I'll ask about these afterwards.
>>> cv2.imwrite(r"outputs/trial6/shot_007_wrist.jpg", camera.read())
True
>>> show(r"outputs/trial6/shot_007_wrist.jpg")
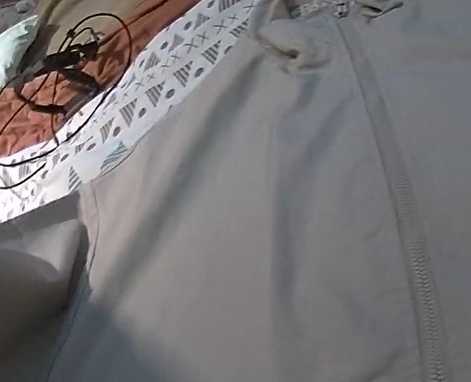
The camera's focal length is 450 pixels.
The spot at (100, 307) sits 13.6 inches from the camera.
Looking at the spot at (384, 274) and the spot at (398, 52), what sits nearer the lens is the spot at (384, 274).
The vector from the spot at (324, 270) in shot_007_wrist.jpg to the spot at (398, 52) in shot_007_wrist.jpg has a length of 7.0 inches.
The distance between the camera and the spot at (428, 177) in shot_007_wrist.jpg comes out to 9.0 inches.
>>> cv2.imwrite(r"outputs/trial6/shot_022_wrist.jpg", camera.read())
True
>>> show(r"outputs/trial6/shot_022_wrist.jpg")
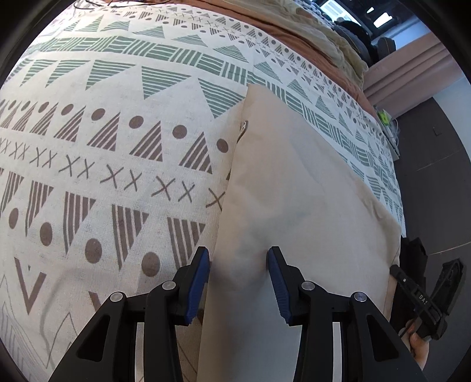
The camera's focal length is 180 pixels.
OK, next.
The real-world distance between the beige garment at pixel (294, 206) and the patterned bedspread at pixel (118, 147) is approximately 6.5 inches.
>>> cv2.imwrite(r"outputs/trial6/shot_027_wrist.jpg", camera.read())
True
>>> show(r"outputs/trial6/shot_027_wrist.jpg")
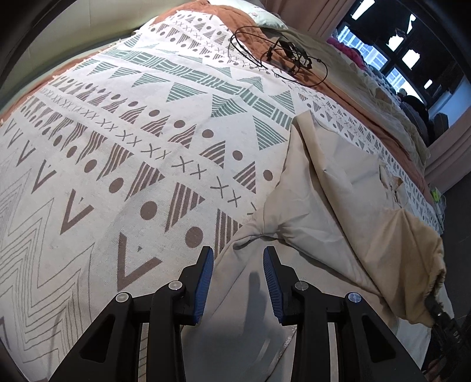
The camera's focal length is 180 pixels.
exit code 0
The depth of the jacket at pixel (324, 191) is 8.9 inches.
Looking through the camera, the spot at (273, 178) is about 8.9 inches away.
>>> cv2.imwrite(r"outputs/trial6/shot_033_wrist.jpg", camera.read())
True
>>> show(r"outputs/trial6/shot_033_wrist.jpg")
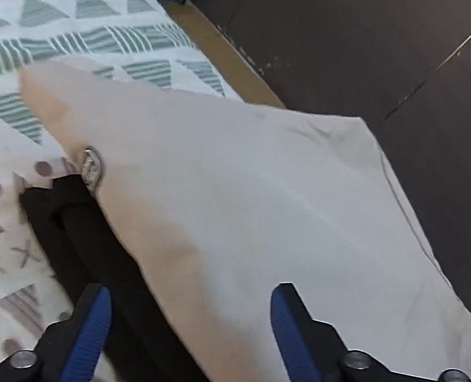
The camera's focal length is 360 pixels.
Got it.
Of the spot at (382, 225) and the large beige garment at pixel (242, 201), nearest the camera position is the large beige garment at pixel (242, 201).
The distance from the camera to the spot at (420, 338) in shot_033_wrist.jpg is 10.0 inches.
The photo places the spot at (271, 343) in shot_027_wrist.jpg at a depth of 4.7 inches.
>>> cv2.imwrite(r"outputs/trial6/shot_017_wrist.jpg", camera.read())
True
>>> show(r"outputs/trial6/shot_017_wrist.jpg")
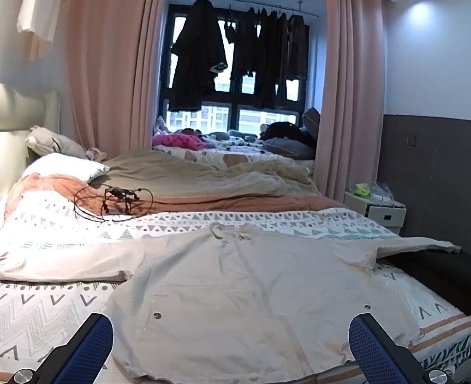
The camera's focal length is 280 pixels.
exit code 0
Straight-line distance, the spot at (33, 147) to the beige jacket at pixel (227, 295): 53.5 inches.
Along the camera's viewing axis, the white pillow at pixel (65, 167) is 47.6 inches out.
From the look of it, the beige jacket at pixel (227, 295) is 23.5 inches from the camera.
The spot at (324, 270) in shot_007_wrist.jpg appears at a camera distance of 9.3 inches.
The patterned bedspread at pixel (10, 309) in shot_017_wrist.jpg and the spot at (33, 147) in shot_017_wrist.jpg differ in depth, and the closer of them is the patterned bedspread at pixel (10, 309) in shot_017_wrist.jpg.
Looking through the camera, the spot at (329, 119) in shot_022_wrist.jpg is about 13.0 inches away.
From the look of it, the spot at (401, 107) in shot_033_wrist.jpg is 41.8 inches from the camera.
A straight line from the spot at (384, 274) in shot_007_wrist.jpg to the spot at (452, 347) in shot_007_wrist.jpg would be 2.1 inches long.
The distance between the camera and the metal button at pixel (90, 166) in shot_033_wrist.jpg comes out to 6.4 inches.
